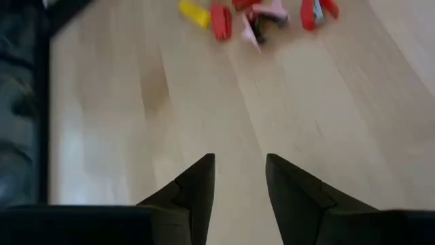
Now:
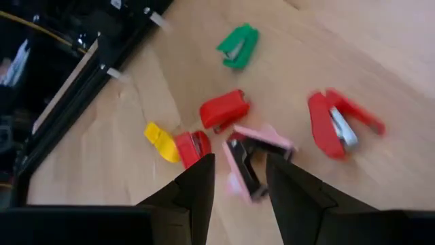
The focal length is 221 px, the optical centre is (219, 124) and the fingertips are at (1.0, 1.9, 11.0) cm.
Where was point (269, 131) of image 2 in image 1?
[276, 4]
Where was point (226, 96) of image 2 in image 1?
out of view
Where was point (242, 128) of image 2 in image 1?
[258, 6]
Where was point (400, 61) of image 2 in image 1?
out of view
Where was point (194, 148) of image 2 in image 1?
[222, 19]
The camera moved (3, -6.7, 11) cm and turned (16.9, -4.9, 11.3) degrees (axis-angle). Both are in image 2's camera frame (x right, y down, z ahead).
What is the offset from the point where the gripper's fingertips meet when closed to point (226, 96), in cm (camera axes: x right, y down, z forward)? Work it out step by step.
In image 1: out of view, so can't triangulate
Depth: about 17.1 cm
Right of the camera = (x - centre x) * depth / focal length = (226 - 219) * 17.1 / 221 = 0.5 cm
Down from the camera = (y - centre y) * depth / focal length = (96 - 124) * 17.1 / 221 = -2.2 cm
Offset = (right, down, depth) - fingertips = (0.5, -2.2, 17.1) - (1.0, 1.9, 11.0) = (-0.5, -4.1, 6.1) cm
Between the fingers? no
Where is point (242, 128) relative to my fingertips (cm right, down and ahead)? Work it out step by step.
In image 1: (258, 6)
Lens distortion: small
Without the rotation = (258, 6) rotated by (-16.9, 4.9, -11.3) degrees = (257, 73)
Disparity in y = 73 - 128 = -55 px
Pixels from centre = 73 - 124 = -51 px
Depth = (focal length * move down - pixels from centre * move ahead) / disparity = (221 * (-6.7) - (-51) * 11) / (-55) = (-1480.7 - (-561)) / (-55) = -919.7 / (-55) = 16.7 cm
Right of the camera = (x - centre x) * depth / focal length = (242 - 219) * 16.7 / 221 = 1.7 cm
Down from the camera = (y - centre y) * depth / focal length = (128 - 124) * 16.7 / 221 = 0.3 cm
Offset = (right, down, depth) - fingertips = (1.7, 0.3, 16.7) - (1.0, 1.9, 11.0) = (0.7, -1.6, 5.7) cm
Between the fingers? no
